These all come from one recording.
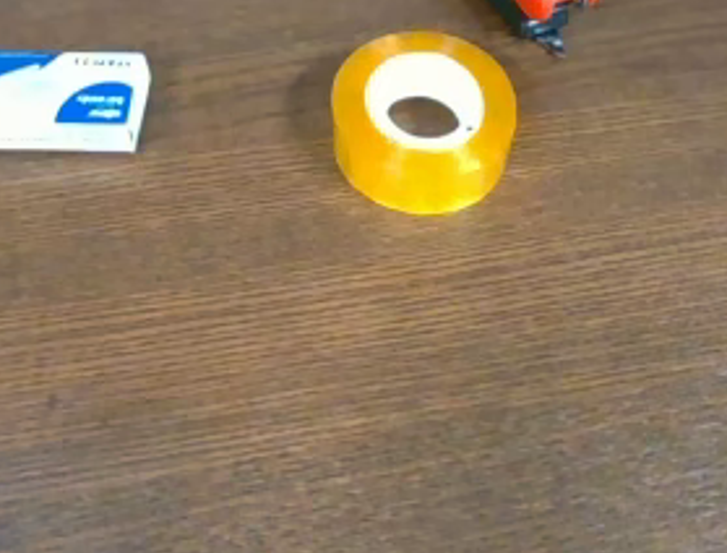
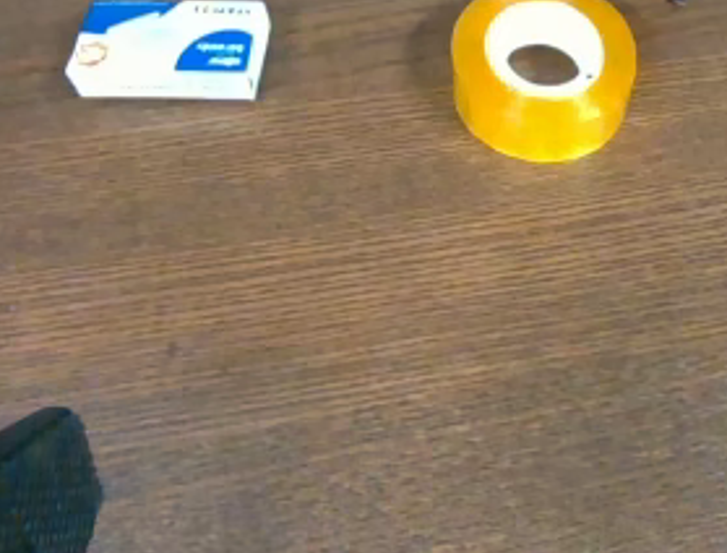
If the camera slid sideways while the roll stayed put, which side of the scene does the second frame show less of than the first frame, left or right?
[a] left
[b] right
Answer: b
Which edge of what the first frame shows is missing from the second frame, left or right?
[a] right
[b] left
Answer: a
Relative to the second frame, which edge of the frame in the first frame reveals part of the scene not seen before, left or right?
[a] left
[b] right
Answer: b
